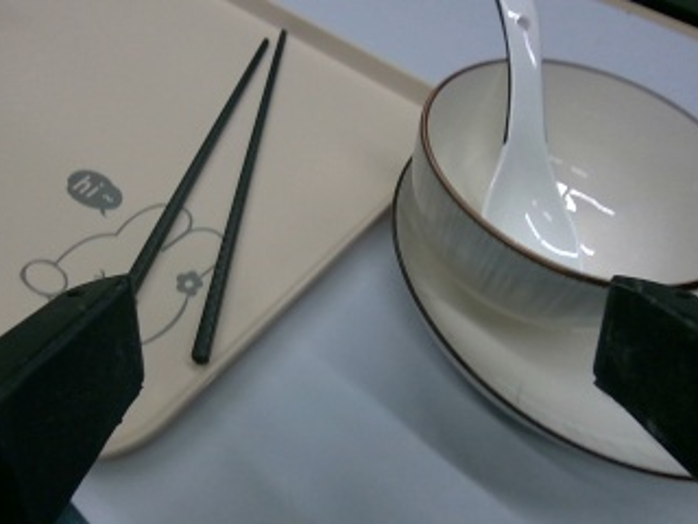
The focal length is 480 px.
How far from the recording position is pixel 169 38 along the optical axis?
0.989 feet

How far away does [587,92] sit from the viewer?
20.6 centimetres

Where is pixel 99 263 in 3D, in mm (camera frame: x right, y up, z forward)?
(-107, 0, 197)

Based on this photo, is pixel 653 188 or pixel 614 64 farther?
pixel 614 64

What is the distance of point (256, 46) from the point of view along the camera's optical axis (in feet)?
1.009

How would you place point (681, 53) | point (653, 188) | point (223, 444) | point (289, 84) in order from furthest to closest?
point (681, 53) → point (289, 84) → point (653, 188) → point (223, 444)

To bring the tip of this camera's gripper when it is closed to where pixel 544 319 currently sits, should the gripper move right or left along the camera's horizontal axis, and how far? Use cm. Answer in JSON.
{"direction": "right", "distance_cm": 6.1}

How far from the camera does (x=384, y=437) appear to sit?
0.571 ft

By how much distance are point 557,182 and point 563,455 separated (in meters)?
0.119

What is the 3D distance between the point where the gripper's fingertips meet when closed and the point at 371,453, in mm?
85

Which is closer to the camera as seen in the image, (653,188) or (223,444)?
(223,444)

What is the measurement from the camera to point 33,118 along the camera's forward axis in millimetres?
242

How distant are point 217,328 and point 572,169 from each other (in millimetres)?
174

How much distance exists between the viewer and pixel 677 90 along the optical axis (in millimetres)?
345

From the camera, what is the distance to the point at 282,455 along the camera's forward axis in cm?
16.5

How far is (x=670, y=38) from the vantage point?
394 millimetres

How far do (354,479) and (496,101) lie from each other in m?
0.160

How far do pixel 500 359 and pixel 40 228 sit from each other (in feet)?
0.670

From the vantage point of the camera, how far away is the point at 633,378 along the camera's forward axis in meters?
0.086

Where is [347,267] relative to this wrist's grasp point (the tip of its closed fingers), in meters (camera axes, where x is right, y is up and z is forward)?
(-0.004, 0.004, 0.104)

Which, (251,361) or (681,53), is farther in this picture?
(681,53)

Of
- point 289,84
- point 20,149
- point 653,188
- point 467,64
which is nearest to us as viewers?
point 653,188

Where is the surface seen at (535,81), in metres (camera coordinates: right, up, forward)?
(0.077, 0.074, 0.199)

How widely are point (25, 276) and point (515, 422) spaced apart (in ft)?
0.673

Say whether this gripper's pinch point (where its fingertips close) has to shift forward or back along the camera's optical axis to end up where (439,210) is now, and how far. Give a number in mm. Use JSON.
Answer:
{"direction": "forward", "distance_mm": 45}

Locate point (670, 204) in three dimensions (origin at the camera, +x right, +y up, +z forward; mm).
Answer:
(128, 23, 194)

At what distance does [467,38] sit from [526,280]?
0.883 ft
